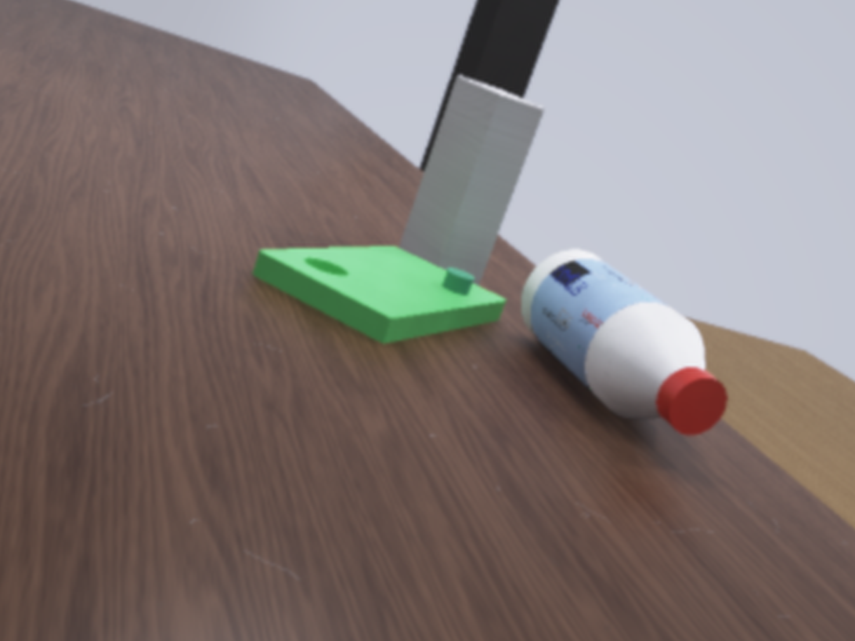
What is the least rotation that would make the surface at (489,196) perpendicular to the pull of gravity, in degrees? 90°.
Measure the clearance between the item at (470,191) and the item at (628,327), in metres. 0.072 m.
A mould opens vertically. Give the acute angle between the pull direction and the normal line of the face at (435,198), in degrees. 90°.
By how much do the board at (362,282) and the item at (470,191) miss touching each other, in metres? 0.010 m.
